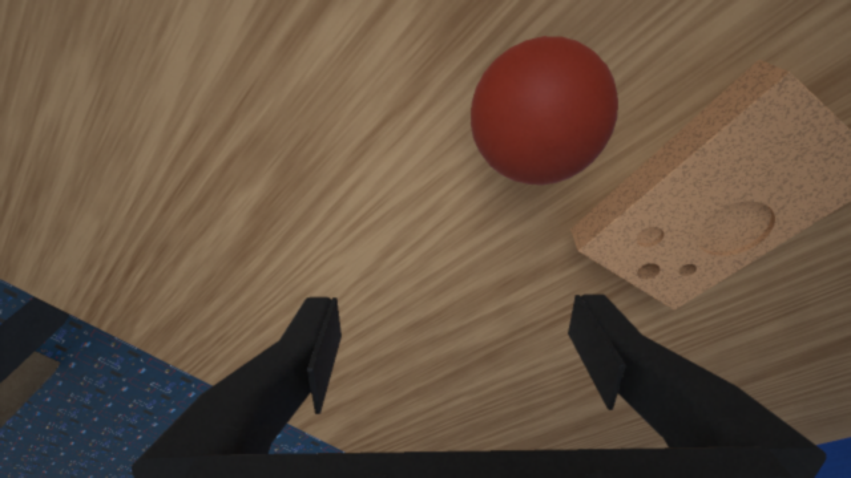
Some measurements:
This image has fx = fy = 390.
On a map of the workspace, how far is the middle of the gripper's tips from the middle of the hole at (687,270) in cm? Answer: 15.8 centimeters
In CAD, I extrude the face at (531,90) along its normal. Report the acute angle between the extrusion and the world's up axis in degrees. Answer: 38 degrees
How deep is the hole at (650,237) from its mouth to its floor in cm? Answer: 0.4 centimeters
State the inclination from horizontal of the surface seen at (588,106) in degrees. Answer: 35 degrees
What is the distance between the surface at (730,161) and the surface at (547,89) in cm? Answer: 11.7 centimeters
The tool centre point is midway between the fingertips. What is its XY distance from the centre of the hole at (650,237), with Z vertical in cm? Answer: 12.1 centimeters
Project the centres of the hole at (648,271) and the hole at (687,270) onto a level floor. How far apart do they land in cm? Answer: 2.2 centimeters
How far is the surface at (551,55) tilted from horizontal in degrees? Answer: 64 degrees
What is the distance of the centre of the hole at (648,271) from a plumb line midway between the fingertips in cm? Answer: 14.1 centimeters
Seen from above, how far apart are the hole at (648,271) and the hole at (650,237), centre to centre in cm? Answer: 2.7 centimeters
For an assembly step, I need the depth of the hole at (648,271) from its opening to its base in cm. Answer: 1.1 centimeters
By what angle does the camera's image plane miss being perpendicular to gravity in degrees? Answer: 38 degrees
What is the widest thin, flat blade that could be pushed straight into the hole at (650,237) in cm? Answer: 1.5 centimeters
